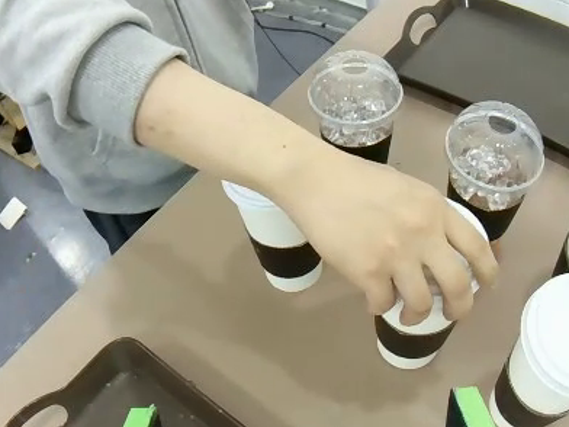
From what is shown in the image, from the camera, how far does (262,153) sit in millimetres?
331

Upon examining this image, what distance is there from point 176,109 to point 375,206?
141 mm

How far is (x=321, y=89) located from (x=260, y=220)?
0.149 metres

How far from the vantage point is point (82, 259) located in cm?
175.8

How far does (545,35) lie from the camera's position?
76.7 cm

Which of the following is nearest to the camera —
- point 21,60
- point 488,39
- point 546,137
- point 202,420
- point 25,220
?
point 21,60

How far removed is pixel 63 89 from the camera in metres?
0.327

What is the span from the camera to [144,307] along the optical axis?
21.64 inches

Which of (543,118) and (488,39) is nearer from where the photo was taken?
(543,118)

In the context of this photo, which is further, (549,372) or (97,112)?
(97,112)

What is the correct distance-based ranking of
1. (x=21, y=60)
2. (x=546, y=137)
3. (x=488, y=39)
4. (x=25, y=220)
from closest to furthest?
(x=21, y=60), (x=546, y=137), (x=488, y=39), (x=25, y=220)

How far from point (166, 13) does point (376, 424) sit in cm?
50.8

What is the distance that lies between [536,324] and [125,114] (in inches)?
12.02

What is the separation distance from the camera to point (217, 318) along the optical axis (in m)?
0.533

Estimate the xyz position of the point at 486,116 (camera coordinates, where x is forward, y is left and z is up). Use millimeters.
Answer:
(437, -179, 86)

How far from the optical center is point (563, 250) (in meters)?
0.447

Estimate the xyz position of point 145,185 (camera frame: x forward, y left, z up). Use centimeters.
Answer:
(75.2, 20.2, 4.3)

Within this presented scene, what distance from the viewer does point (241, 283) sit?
0.556 metres

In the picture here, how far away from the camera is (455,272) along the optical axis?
0.316 meters

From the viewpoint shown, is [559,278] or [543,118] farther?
[543,118]

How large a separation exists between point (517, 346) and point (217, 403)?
0.917ft

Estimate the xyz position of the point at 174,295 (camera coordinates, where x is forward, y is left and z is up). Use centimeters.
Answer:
(55.6, 11.8, -8.9)

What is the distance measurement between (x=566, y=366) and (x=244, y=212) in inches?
10.76
